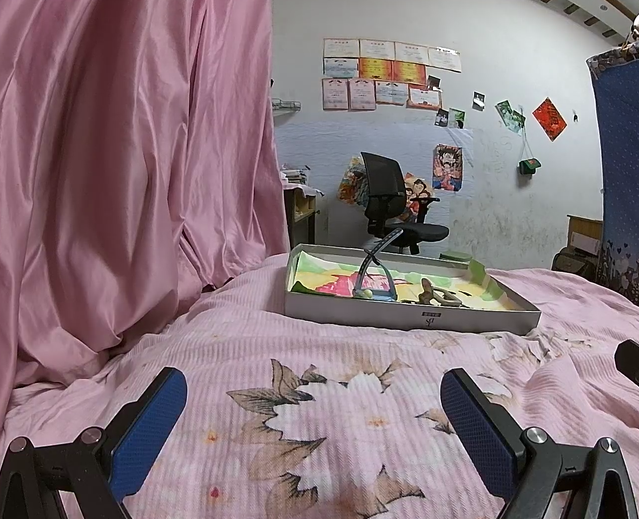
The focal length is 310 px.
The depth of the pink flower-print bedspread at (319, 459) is 0.129 m.
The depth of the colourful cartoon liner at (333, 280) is 0.473 m.
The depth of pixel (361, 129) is 2.203 m.
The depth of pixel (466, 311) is 0.324 m.
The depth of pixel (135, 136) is 0.386 m.
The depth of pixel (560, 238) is 2.186 m.
